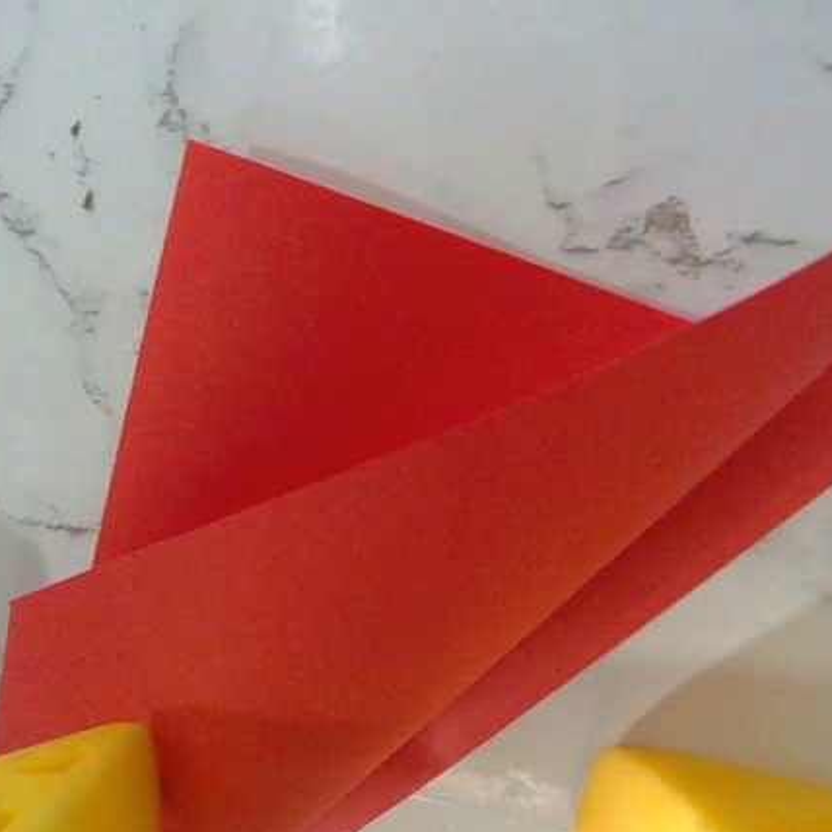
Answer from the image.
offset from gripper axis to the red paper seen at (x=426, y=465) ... 0.004 metres to the right; 0.040 metres up
